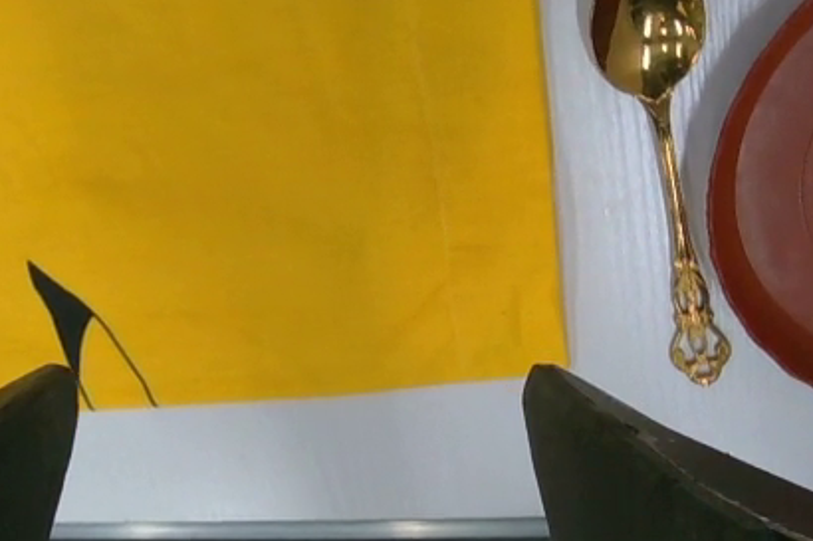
Turning the camera which way, left or right, would fail to move the gold spoon at [649, 2] toward the centre of the frame? -> left
Which side of the gold spoon at [649, 2] is its near side to the gripper, right or left, as the camera sees it? -> left
